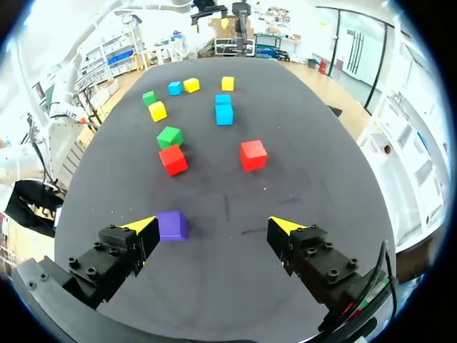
- Seen from the camera, which is farther off, the blue cube at (x=224, y=111) or the red cube at (x=253, y=153)?
A: the red cube B: the blue cube
- B
- What's the depth to the green cube at (x=170, y=136)?
A: 2.2in B: 4.5in C: 9.1in
- C
- What's the z-distance of the purple cube at (x=172, y=221) from the camera?
A: 14.2in B: 3.8in C: 9.1in D: 5.9in
- D
- How far is the red cube at (x=253, y=153) from the blue cube at (x=224, y=111)?
A: 9.6in B: 2.1in C: 1.0in D: 4.5in
- D
